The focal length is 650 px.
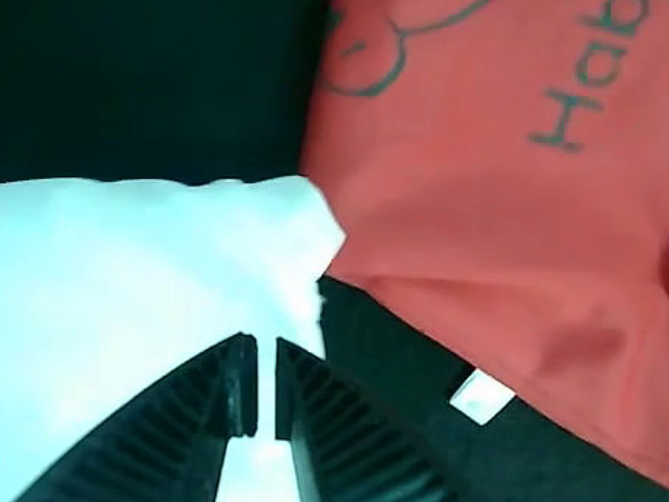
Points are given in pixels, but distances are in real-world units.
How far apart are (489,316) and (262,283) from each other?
2.77 inches

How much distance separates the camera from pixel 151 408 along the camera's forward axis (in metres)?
0.108

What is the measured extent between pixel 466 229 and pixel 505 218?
0.041 feet

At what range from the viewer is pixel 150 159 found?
0.210 metres

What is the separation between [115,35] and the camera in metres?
0.206

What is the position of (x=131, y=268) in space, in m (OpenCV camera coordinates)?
(-0.057, 0.005, 0.181)

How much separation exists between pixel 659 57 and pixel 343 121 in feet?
0.310

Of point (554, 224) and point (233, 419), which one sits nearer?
point (233, 419)

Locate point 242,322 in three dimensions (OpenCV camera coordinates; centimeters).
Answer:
(-2.6, 2.0, 18.4)

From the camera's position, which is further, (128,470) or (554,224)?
(554,224)

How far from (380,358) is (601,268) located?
0.243 feet

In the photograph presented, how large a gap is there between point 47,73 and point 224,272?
9.0 cm

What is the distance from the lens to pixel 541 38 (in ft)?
0.642

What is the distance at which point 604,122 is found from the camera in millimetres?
200

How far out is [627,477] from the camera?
230 mm

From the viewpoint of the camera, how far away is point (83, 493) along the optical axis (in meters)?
0.088

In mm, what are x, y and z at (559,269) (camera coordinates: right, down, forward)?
(67, 6, 201)

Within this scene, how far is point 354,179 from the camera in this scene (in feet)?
0.632

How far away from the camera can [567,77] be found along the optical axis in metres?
0.198

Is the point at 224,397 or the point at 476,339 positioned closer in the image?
the point at 224,397

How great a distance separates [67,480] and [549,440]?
0.179 m
